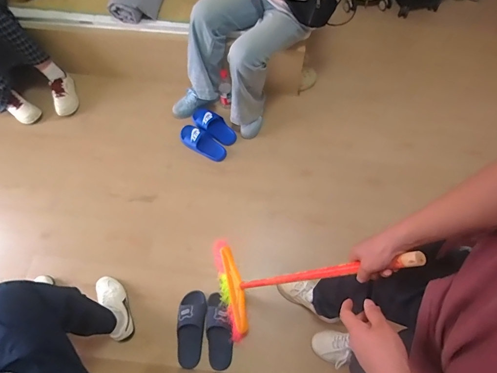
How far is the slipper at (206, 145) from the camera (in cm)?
167.6
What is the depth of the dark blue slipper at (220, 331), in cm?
127.8
